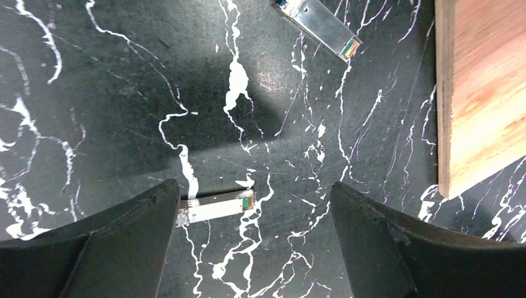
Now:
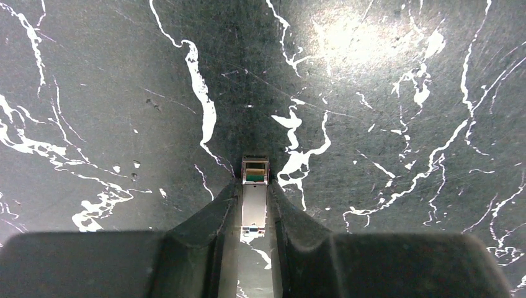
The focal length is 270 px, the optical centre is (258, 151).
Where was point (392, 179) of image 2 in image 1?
[314, 207]
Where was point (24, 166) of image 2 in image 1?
hidden
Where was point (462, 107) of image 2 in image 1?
[343, 159]
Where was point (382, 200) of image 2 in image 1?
[311, 222]
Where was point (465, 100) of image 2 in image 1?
[344, 155]
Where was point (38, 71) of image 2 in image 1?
[66, 177]
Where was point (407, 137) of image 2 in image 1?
[318, 180]
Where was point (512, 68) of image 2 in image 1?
[361, 137]
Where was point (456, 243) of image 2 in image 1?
on the gripper
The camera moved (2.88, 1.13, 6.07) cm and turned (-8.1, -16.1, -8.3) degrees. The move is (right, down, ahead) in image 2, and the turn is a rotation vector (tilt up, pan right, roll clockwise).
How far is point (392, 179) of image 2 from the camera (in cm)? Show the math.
Same point in image 1: (314, 207)
Lens distortion: small
With the camera's turn undone = (314, 207) rotated by (8.1, 16.1, 8.3) degrees = (391, 185)
Shift in y = 185 - 179 = 6 px, too small to triangulate
Depth by eye ≈ 14.6 cm
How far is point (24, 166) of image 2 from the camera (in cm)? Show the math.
Same point in image 1: hidden, so can't triangulate
Depth by eye ≈ 14.1 cm
